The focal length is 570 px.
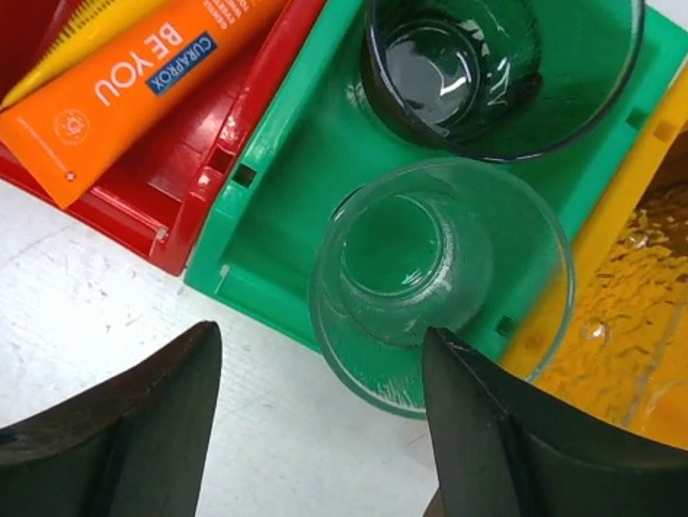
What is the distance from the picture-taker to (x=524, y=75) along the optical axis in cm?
22.3

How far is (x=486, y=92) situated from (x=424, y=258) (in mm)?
81

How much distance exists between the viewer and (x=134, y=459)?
0.08 meters

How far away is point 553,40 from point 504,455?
17.2 cm

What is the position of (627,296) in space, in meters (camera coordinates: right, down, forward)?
(0.108, 0.014, 0.219)

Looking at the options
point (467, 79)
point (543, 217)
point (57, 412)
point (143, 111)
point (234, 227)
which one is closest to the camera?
point (57, 412)

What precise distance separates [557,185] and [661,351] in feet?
0.23

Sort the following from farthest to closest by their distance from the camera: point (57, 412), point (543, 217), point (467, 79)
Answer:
1. point (467, 79)
2. point (543, 217)
3. point (57, 412)

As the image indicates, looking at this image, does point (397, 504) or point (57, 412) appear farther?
point (397, 504)

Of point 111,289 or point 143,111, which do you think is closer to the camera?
point 143,111

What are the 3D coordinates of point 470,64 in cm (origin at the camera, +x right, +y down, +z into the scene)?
(5.7, -8.8, 26.1)

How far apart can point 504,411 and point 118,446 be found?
0.06 metres

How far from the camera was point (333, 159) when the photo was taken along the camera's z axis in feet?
0.90

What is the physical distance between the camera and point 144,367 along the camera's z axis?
107mm

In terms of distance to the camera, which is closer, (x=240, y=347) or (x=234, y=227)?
(x=234, y=227)

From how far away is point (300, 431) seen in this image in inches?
11.68

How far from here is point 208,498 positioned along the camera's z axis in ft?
0.98

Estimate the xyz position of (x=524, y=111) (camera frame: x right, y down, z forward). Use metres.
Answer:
(0.067, -0.054, 0.213)

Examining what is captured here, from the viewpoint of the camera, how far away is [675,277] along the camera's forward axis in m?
0.20

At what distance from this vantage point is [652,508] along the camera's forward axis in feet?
0.16

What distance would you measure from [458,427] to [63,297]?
23.4cm

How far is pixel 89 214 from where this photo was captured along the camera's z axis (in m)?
0.23

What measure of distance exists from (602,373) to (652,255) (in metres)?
0.05
